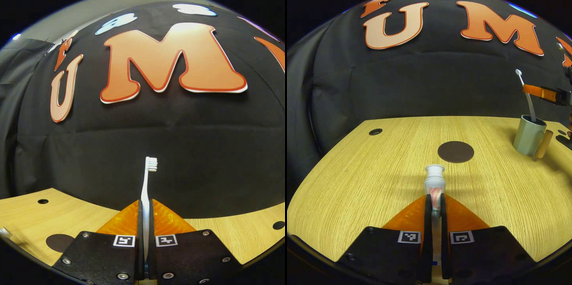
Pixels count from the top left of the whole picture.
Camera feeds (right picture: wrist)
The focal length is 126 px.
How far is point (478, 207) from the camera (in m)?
0.205
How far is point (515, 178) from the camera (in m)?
0.251
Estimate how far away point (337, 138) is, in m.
0.526
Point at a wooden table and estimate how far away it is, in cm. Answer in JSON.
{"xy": [360, 178], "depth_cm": 27.1}
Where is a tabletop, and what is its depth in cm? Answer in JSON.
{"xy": [376, 132], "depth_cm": 48.1}
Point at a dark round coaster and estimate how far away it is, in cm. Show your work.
Position in the image: (455, 152)
Edges: (437, 152), (474, 152)
Apparent size = 474 - 437 = 37 px
Real size ≈ 10.3 cm
Depth = focal length * real size / apparent size = 126 * 10.3 / 37 = 35.1 cm
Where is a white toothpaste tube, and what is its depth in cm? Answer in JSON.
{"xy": [434, 182], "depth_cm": 15.5}
